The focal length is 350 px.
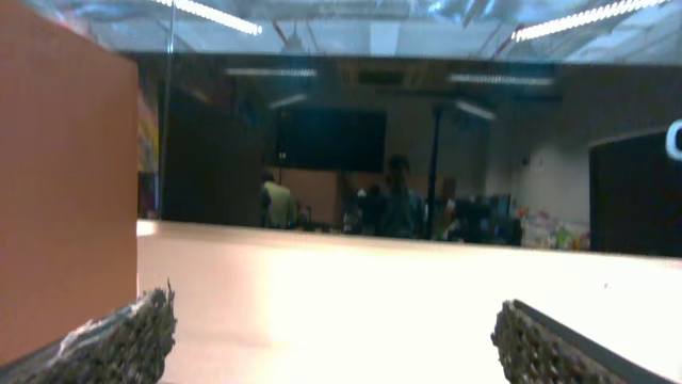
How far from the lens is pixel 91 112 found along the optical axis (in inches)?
26.43

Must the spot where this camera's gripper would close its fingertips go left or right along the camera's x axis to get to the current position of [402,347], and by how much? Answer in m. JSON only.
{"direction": "right", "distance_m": 0.136}

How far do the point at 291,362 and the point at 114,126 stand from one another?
0.652 meters

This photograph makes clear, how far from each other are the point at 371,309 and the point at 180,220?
540mm

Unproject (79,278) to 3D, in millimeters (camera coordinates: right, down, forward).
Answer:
(-506, 166, 660)

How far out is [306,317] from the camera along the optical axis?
793 millimetres

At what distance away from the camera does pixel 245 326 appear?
80.6 centimetres

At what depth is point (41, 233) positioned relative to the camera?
577mm

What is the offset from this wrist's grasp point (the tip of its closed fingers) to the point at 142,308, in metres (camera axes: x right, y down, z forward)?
(-0.046, -0.006, -0.014)

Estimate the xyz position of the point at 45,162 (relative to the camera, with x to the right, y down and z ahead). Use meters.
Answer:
(-0.503, -0.051, 0.581)

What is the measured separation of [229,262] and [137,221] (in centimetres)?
25.0

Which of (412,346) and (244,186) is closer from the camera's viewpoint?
(412,346)

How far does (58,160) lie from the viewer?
0.603 m

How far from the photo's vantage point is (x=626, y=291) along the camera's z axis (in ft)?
2.390

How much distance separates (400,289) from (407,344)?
0.123 meters

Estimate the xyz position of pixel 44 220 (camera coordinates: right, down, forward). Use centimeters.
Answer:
(-50.6, 4.6, 58.2)

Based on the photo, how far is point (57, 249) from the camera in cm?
60.8

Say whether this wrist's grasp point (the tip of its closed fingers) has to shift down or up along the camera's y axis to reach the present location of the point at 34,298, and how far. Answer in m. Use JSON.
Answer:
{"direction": "down", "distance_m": 0.142}

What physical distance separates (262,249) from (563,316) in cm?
67.8

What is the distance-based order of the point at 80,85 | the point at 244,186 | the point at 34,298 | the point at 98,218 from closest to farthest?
the point at 34,298 < the point at 80,85 < the point at 98,218 < the point at 244,186

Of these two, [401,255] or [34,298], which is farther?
[401,255]

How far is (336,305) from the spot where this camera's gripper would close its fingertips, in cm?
72.6

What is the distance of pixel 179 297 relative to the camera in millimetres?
820

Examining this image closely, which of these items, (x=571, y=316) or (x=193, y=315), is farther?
(x=193, y=315)

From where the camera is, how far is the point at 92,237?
685 millimetres

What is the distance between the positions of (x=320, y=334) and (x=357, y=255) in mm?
202

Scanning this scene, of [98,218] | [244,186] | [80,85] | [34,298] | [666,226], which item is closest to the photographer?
[34,298]
